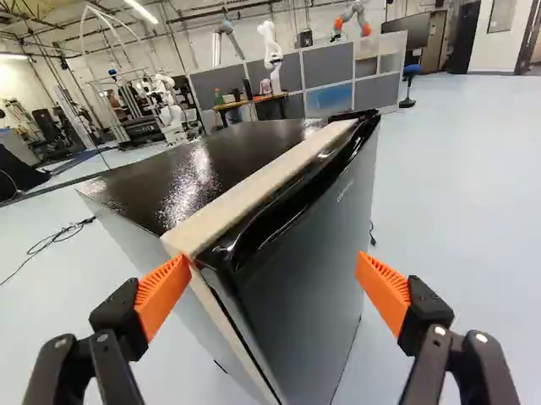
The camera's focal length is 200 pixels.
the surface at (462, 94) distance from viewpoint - 4026 mm
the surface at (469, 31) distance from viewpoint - 5194 mm
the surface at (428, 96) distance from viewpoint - 4266 mm
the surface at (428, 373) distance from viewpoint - 84 mm
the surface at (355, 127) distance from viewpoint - 392 mm
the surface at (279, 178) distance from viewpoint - 249 mm
